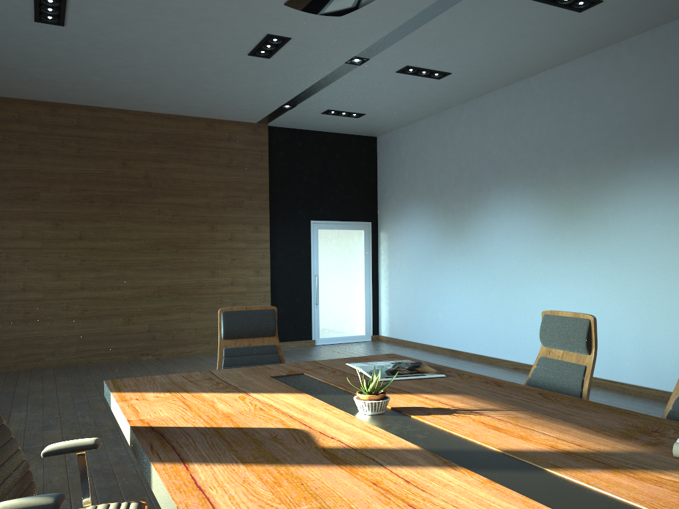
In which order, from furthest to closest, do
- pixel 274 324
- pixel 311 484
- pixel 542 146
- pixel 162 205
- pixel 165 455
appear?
pixel 162 205
pixel 542 146
pixel 274 324
pixel 165 455
pixel 311 484

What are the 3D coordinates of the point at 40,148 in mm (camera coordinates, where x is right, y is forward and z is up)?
(-4137, 8135, 1850)

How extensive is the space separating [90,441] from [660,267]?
5.52m

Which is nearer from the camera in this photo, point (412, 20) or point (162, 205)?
point (412, 20)

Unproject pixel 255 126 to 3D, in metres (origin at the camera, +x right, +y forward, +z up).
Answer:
(-1.36, 9.53, 2.51)

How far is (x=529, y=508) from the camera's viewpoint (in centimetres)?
141

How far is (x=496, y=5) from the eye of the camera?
5.30m

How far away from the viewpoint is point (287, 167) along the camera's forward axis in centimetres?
990

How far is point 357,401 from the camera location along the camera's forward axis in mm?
2333

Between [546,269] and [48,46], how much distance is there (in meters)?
6.12

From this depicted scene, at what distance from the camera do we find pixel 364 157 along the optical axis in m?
10.6

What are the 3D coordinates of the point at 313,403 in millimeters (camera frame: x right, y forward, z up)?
(-109, 2510, -520)

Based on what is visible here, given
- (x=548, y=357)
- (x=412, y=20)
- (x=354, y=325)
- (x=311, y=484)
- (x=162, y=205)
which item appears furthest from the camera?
(x=354, y=325)

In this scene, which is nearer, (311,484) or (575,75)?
(311,484)

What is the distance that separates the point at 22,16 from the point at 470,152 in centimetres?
568

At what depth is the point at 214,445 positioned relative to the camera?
1939 millimetres

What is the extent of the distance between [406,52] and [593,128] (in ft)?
7.38

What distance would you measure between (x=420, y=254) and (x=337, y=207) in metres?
1.79

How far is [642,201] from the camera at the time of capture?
602cm

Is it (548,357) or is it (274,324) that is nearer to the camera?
(548,357)

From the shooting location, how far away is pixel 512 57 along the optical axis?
6.66 m

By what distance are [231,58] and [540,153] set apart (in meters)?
3.85

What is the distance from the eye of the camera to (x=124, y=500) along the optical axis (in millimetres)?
3507
